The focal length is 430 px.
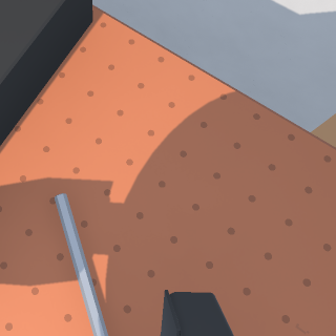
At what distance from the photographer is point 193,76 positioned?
169 mm

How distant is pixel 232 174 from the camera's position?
6.31 inches

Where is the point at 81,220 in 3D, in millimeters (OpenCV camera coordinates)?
(-30, 18, 148)

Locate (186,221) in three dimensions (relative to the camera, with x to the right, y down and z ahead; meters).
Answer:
(0.005, 0.018, 0.153)

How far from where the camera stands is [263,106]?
0.170 metres

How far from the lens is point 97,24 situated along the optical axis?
0.169m

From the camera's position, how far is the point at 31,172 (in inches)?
5.89

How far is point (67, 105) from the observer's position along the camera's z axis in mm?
158

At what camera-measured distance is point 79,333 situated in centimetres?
13.8

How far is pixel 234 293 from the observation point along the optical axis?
14.9 centimetres

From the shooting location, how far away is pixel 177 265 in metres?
0.149
